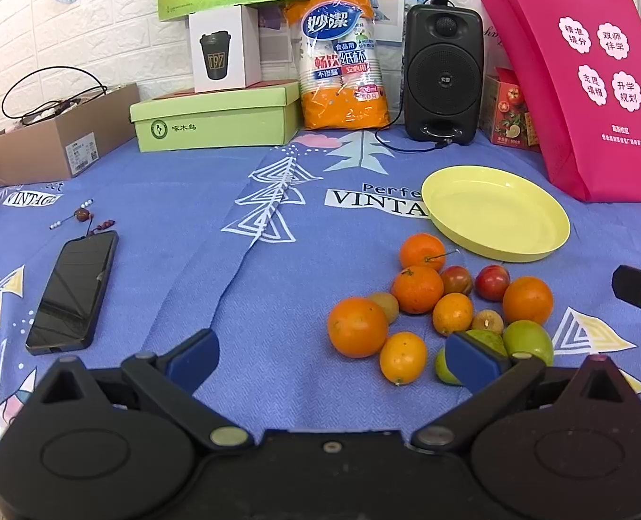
### Camera distance of the fruits seen at <440, 308>? If something is missing from the image, reply "skip".
9.9 inches

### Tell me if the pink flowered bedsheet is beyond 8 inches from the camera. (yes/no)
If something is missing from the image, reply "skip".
skip

### Find a phone and give the pixel. If something is missing from the image, reply "skip".
<73, 290>

